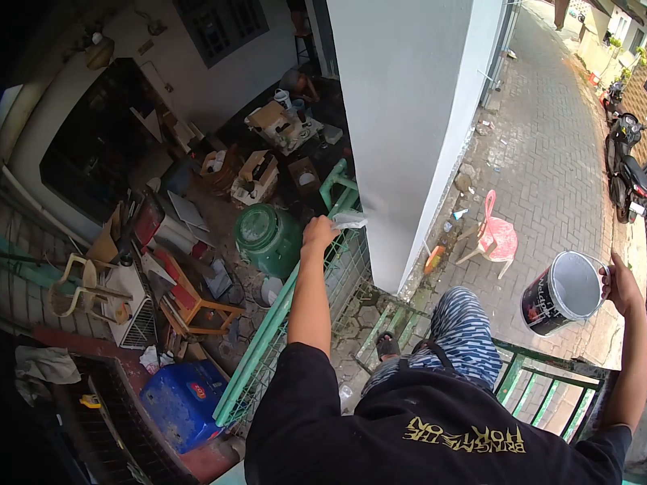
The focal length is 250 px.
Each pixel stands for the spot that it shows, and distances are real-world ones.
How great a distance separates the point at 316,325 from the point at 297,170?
2.492m

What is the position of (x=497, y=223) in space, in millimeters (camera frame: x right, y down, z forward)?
(1527, -162, 1809)

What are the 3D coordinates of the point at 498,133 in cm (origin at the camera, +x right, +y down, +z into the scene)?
(252.8, -163.1, 274.3)

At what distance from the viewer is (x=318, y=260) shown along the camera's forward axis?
539 mm

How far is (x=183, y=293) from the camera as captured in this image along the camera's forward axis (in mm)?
1808

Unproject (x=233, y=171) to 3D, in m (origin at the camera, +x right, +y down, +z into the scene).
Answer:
(-0.903, -0.684, 2.273)

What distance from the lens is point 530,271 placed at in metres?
1.915

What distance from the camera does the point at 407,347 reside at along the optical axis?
207.0 centimetres

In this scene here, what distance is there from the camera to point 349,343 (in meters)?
2.173

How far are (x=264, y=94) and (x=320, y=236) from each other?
317.8 centimetres

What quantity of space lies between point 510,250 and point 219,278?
2956 mm

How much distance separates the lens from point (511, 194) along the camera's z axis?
7.640 ft

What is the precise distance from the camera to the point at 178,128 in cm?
248.4

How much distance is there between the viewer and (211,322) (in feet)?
7.852

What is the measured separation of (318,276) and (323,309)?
2.73 inches

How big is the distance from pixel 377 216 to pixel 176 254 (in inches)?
80.74

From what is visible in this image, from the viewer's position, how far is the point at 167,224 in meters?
2.100

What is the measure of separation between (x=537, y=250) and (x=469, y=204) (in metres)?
0.980
